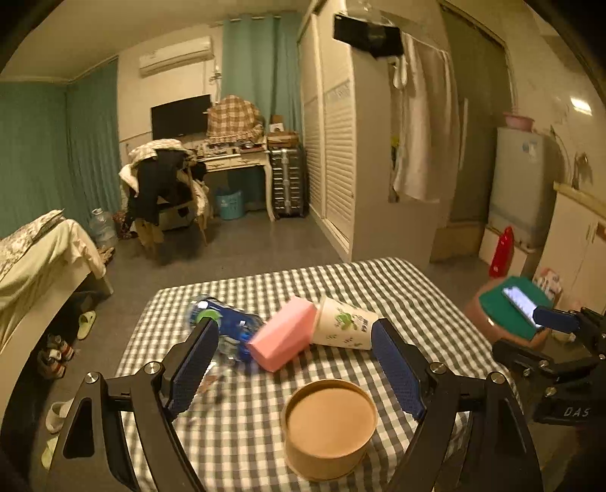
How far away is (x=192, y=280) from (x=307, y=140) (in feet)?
5.662

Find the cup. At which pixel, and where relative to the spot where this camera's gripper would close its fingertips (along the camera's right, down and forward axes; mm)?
(328, 430), offset (26, 93, 9)

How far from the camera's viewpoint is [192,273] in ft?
4.913

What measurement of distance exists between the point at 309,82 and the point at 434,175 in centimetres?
151.0

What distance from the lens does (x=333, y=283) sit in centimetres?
44.1

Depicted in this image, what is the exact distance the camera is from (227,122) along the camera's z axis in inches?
80.00

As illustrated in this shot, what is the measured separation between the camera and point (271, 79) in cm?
195.8

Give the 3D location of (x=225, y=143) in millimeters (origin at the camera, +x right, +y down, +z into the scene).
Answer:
(-692, -1160, 2052)

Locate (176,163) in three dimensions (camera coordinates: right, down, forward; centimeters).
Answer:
(-76.0, -61.8, 127.1)

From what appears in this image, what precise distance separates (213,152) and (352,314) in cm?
224.2

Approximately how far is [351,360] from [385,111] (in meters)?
1.157

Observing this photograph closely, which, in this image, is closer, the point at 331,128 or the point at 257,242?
the point at 331,128

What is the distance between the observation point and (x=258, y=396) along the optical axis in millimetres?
245

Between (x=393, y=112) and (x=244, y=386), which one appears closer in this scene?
(x=244, y=386)

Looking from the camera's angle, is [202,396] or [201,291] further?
[201,291]

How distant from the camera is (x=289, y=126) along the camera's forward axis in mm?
2247

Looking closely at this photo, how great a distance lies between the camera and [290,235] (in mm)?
1989

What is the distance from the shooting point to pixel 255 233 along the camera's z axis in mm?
2061
